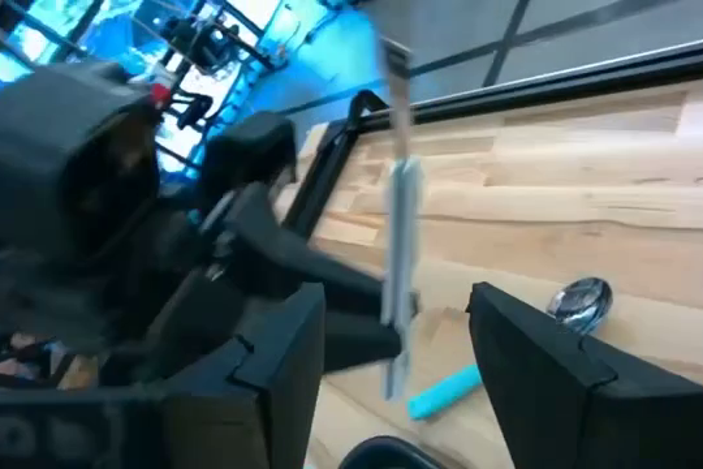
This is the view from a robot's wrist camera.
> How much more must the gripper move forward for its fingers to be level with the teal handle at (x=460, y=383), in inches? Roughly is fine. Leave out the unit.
7
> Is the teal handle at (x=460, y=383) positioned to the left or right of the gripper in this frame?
right
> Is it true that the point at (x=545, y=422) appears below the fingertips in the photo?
yes
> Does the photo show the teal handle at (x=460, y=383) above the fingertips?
no
